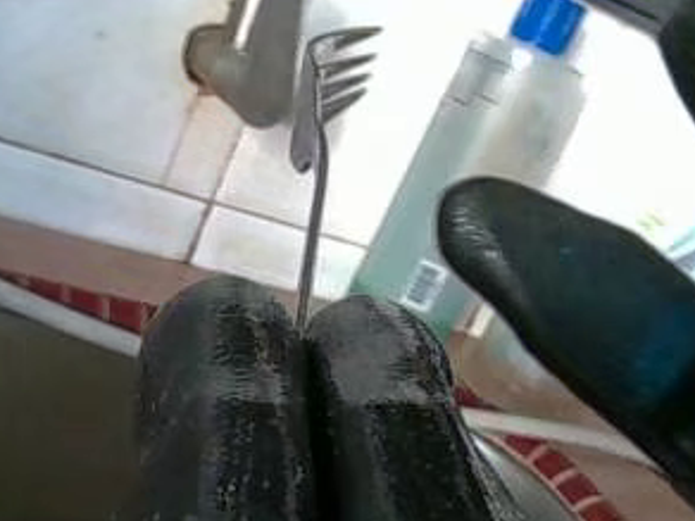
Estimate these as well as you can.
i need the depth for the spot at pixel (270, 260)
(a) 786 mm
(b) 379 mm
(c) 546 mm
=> (c) 546 mm
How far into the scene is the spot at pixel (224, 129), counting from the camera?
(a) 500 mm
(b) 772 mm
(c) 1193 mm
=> (a) 500 mm
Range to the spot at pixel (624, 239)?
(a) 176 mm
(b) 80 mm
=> (a) 176 mm
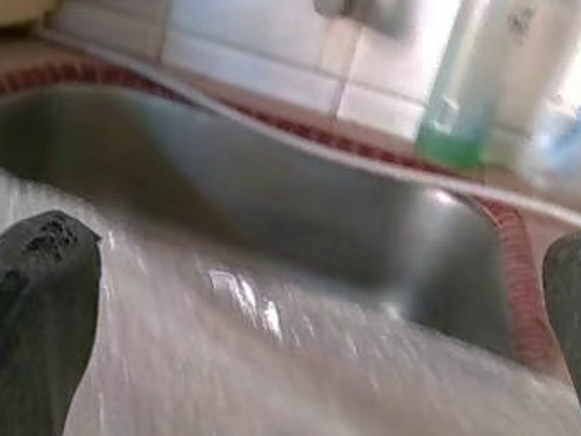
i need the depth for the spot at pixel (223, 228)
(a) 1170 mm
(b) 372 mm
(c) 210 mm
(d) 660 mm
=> (d) 660 mm
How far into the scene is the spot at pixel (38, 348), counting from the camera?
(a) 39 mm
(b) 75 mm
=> (b) 75 mm
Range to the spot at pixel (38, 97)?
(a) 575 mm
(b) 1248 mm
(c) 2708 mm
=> (a) 575 mm
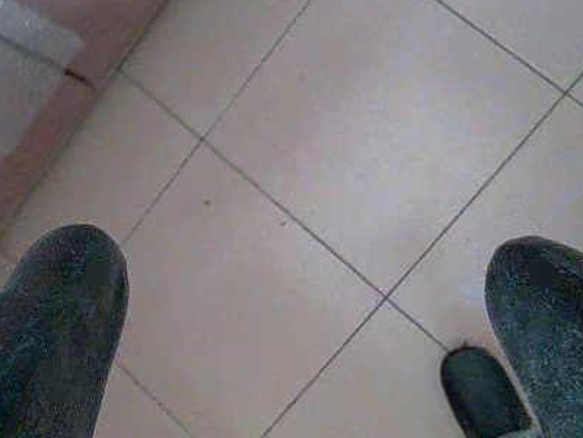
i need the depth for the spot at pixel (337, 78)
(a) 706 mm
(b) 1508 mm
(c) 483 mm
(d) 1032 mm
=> (a) 706 mm
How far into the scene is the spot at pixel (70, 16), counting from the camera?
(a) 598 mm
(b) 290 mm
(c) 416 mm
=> (a) 598 mm
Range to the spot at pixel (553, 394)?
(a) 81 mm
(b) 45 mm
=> (a) 81 mm
